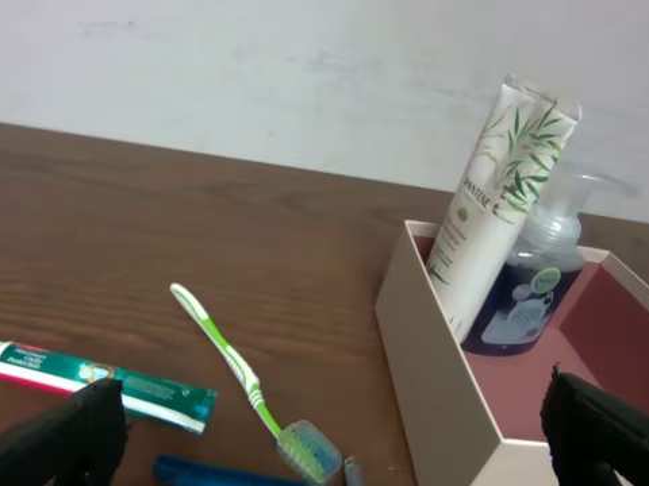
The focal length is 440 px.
What is the distance that the fingertips are from the bottle @ [544, 265]?
27.5 cm
Along the viewing direction, how far away is the toothpaste tube @ [18, 363]?
25.0 cm
Identify whether the toothpaste tube @ [18, 363] is left or right of the gripper in the image.
Left
